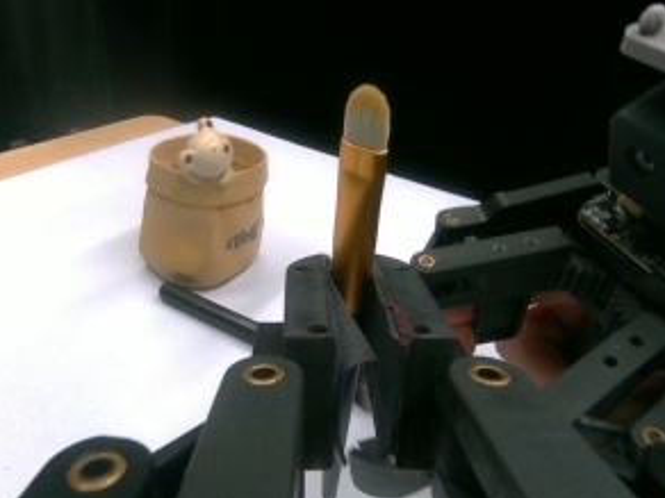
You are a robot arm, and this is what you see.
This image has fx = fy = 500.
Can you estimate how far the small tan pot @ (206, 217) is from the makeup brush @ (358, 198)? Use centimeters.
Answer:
As the crow flies, the makeup brush @ (358, 198) to the small tan pot @ (206, 217) is 20.7 centimeters.
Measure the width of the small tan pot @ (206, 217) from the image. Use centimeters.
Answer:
Edge to edge, the small tan pot @ (206, 217) spans 7.5 centimeters.
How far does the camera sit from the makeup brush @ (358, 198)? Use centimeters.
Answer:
The makeup brush @ (358, 198) has a depth from the camera of 9.6 centimeters.
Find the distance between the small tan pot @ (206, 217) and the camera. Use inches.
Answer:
From the lens, the small tan pot @ (206, 217) is about 11.5 inches away.
